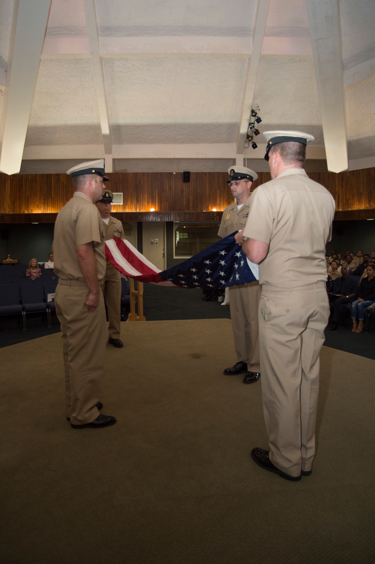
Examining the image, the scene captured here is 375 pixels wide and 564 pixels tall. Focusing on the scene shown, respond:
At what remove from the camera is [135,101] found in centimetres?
1286

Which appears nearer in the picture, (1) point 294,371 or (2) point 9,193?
(1) point 294,371

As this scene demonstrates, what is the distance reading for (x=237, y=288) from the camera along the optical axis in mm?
3680

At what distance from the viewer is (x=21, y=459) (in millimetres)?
2266

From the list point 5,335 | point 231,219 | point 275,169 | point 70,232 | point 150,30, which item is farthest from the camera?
point 150,30

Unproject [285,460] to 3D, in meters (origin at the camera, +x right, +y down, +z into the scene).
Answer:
(0.53, 0.96, 2.02)

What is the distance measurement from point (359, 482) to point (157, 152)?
46.6ft

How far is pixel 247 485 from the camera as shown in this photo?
200 centimetres

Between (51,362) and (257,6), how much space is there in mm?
10911

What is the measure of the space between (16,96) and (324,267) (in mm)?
12507

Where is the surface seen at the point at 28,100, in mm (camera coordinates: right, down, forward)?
(-4943, -5661, 11617)

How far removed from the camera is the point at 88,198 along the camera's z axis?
2666mm

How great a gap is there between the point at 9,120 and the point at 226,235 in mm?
11224

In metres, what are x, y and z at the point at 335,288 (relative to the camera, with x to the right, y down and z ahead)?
(2.91, 0.12, 7.37)

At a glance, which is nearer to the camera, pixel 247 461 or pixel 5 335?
pixel 247 461

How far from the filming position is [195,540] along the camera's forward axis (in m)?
1.62

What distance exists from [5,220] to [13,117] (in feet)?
14.6

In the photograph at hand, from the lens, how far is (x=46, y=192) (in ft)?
49.1

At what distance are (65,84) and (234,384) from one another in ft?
39.9

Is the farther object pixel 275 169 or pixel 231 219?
pixel 231 219

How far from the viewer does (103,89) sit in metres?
12.0

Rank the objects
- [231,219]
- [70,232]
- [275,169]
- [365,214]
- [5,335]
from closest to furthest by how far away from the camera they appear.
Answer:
[275,169], [70,232], [231,219], [5,335], [365,214]

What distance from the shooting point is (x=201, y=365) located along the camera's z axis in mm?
4055
